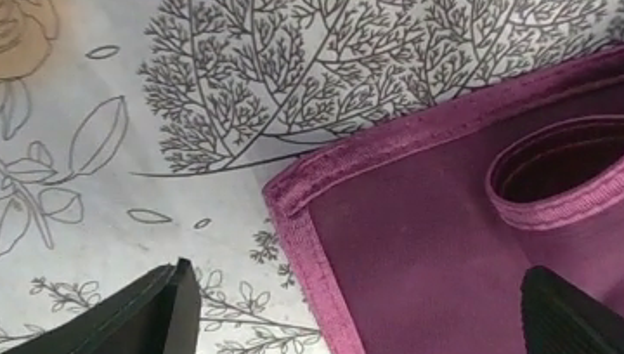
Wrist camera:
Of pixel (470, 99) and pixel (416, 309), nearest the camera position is pixel (470, 99).
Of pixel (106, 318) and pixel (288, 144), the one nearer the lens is pixel (106, 318).
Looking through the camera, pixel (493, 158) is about 15.2 centimetres away.
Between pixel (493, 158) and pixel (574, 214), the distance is 2.4 centimetres.
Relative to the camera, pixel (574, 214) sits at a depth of 13.2 centimetres.
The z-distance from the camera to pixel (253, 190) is 15.8 centimetres.
